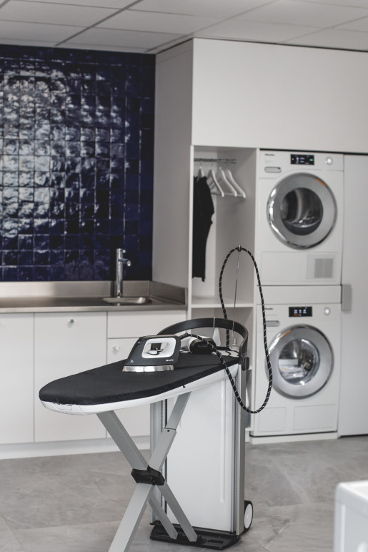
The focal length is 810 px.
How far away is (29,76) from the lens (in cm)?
532

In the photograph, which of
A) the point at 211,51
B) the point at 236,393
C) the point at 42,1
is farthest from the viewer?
the point at 211,51

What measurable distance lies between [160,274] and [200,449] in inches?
84.8

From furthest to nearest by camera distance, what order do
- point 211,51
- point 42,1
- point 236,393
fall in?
point 211,51, point 42,1, point 236,393

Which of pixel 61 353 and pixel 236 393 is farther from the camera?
pixel 61 353

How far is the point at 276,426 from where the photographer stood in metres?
5.23

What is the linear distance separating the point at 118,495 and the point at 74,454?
2.78 ft

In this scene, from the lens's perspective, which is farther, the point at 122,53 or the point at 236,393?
the point at 122,53

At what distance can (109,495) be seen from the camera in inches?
164

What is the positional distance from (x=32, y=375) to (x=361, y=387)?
2185mm

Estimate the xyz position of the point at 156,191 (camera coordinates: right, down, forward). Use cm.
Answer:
(-19, -58, 560)

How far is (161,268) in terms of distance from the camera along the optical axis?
217 inches

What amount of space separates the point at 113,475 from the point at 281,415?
1.27 metres

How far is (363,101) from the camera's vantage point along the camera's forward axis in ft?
17.3

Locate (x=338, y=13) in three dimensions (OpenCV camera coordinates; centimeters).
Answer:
(81, -137, 430)

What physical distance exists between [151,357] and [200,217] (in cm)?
225

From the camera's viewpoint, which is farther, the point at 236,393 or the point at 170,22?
the point at 170,22

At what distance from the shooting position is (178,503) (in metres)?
3.50

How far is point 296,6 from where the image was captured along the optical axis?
416 cm

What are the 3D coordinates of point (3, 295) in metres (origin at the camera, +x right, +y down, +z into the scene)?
(-1.19, 0.13, 5.35)

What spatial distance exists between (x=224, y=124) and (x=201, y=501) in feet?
7.84

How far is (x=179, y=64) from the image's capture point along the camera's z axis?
16.9 feet

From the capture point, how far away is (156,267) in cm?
564
